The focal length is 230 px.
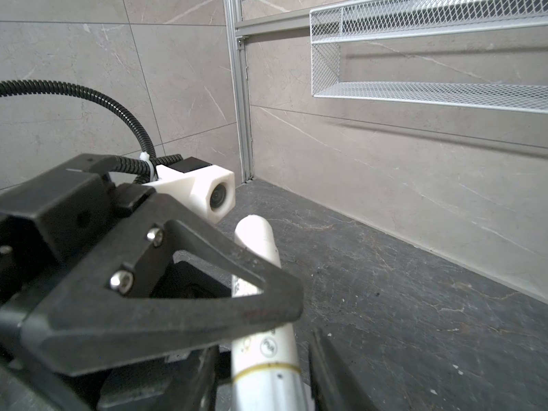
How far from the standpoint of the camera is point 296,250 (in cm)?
52.3

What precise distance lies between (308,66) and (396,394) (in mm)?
622

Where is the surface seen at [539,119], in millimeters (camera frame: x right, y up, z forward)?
(395, 121, 361)

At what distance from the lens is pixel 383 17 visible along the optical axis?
413 mm

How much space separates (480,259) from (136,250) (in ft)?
1.999

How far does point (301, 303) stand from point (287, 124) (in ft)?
2.158

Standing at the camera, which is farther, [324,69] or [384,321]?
[324,69]

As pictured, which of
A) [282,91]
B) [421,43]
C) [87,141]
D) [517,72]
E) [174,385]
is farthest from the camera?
[282,91]

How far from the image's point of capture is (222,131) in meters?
0.762

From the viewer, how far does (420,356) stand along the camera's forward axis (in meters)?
0.339

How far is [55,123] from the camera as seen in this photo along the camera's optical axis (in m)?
0.461

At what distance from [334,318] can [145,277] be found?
370 millimetres

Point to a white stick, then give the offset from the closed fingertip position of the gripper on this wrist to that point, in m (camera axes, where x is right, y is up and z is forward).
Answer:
(256,242), offset (-0.004, 0.032, 0.025)

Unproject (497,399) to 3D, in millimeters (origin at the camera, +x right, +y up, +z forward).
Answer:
(278, -226, 299)

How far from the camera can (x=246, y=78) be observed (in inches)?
28.81

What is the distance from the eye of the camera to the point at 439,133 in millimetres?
447

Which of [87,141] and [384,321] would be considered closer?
[384,321]

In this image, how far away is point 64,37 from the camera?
43.5cm
